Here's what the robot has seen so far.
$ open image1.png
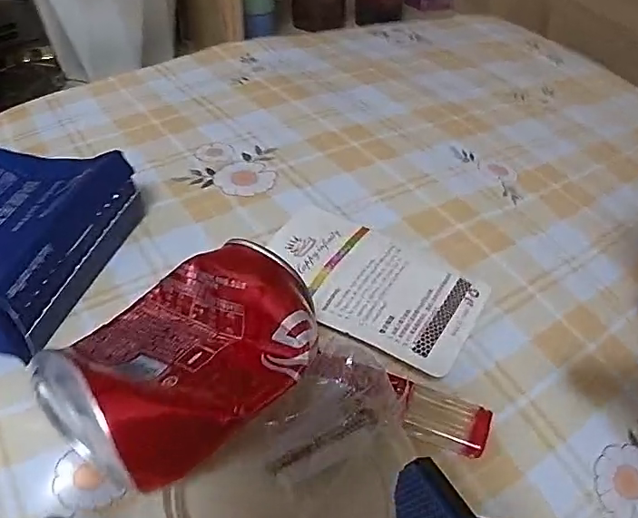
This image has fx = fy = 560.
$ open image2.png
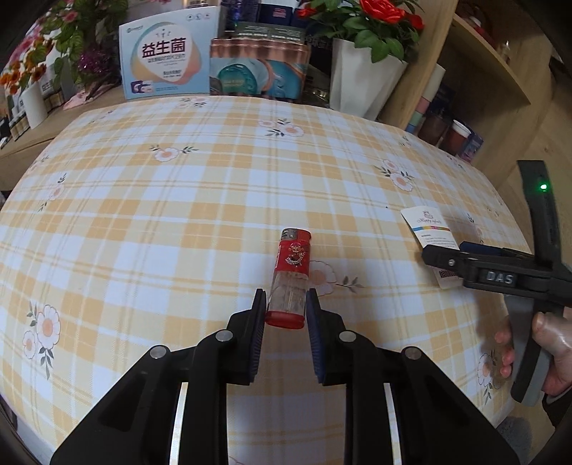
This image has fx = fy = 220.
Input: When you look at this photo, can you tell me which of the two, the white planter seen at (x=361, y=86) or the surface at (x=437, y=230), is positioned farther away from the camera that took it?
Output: The white planter seen at (x=361, y=86)
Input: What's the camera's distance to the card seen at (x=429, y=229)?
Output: 8.2 inches
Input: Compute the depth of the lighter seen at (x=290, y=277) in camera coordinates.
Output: 5.0 inches
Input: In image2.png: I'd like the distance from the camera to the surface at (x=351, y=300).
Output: 6.3 inches
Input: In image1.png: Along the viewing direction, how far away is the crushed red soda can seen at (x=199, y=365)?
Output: 7.0 inches
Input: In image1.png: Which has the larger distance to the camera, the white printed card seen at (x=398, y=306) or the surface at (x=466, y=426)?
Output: The white printed card seen at (x=398, y=306)
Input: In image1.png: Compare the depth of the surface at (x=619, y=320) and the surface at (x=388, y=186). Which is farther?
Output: The surface at (x=388, y=186)
